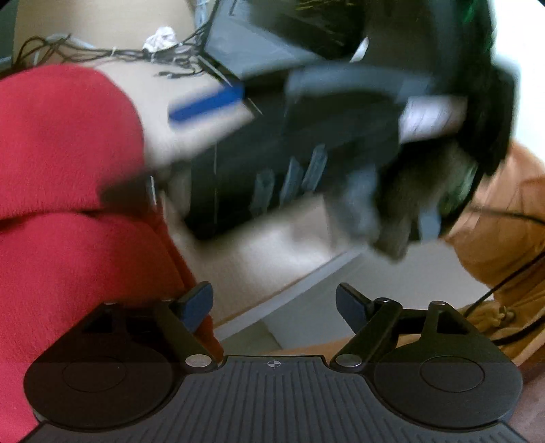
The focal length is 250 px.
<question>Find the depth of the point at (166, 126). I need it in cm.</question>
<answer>28.0 cm</answer>
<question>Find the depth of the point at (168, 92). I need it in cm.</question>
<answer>33.6 cm</answer>
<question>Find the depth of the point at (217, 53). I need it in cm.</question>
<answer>40.4 cm</answer>
